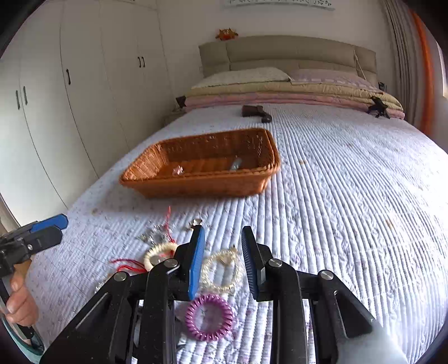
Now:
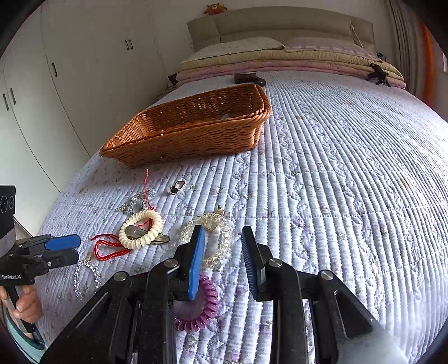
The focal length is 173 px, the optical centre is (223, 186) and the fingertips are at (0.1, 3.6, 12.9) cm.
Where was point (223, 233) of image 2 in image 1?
[237, 267]
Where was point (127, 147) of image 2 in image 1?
[149, 182]
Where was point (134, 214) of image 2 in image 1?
[156, 244]
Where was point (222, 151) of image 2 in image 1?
[234, 193]
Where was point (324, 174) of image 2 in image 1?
[319, 220]
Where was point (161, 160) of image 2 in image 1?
[178, 195]
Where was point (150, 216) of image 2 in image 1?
[172, 248]
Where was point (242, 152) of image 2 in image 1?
[251, 195]
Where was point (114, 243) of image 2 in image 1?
[138, 269]
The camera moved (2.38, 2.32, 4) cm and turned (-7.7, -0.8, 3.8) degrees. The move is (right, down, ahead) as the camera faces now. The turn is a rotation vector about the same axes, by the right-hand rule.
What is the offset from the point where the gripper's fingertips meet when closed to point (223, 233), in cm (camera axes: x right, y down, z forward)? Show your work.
In image 1: (237, 267)
Lens distortion: too large to triangulate
Depth by eye: about 15.6 cm
Right of the camera: about 0.0 cm
Down from the camera: about 4.4 cm
Offset = (right, down, depth) - fingertips = (0.0, 4.4, 15.6) - (0.1, 3.6, 12.9) = (-0.1, 0.8, 2.7) cm
Between the fingers? no
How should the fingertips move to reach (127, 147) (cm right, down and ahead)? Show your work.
In image 1: (149, 182)
Lens distortion: too large to triangulate
Depth by eye: about 21.3 cm
Right of the camera: about -13.6 cm
Down from the camera: about -5.6 cm
Offset = (right, down, depth) - fingertips = (-13.6, -5.6, 21.3) - (0.1, 3.6, 12.9) = (-13.7, -9.2, 8.4) cm
Between the fingers? no
